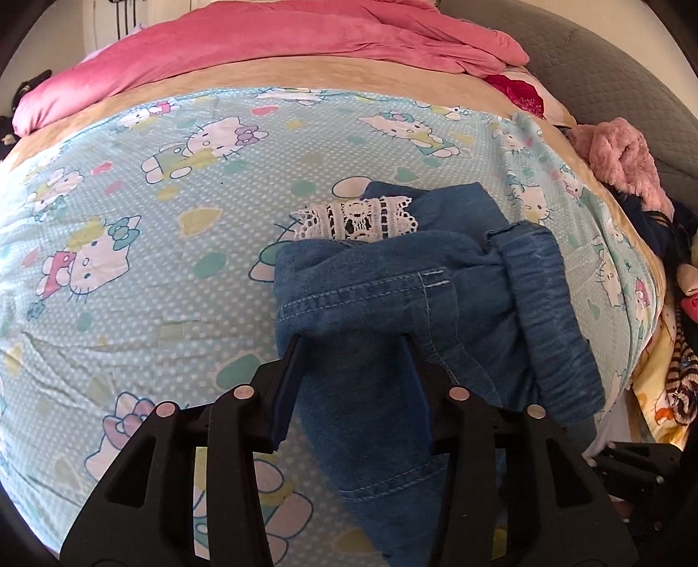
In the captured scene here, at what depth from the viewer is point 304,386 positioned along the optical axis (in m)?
0.110

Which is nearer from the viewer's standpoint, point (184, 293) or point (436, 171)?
point (184, 293)

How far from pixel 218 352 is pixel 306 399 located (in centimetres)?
5.8

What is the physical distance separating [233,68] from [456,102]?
1.520 ft

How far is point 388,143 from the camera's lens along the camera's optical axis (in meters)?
0.269

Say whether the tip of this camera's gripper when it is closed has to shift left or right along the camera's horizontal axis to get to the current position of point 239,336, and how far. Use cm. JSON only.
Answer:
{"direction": "left", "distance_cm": 6.0}

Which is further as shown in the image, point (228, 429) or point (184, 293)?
point (184, 293)

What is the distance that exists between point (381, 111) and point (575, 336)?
1.128 ft

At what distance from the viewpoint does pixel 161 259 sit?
0.504ft

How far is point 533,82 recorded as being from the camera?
25.88 inches

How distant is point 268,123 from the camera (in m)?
0.255

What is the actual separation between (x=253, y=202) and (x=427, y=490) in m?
0.208

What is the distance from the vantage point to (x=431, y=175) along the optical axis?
24.9 centimetres

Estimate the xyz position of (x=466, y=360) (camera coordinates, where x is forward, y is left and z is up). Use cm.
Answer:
(10.8, -5.2, -3.7)

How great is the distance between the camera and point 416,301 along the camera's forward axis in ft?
0.353

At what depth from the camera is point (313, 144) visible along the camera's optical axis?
0.791 ft

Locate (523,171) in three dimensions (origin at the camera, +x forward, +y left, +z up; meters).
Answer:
(0.304, -0.252, 0.154)

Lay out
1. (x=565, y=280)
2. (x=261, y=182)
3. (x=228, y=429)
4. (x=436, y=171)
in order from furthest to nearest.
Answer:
1. (x=436, y=171)
2. (x=261, y=182)
3. (x=565, y=280)
4. (x=228, y=429)

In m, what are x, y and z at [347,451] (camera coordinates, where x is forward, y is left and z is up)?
(0.092, 0.001, -0.070)

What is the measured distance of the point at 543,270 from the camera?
10.3 cm

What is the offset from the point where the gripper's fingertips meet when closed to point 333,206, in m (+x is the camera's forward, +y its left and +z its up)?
(0.017, 0.008, 0.075)

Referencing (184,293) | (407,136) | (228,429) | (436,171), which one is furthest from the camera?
(407,136)

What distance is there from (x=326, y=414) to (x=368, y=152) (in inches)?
9.33

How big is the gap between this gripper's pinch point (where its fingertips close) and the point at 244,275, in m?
0.079

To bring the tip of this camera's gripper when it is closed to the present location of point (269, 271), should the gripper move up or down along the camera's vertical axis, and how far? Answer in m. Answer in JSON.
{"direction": "up", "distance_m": 0.039}

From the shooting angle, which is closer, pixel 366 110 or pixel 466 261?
pixel 466 261

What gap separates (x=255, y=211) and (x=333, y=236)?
0.079 meters
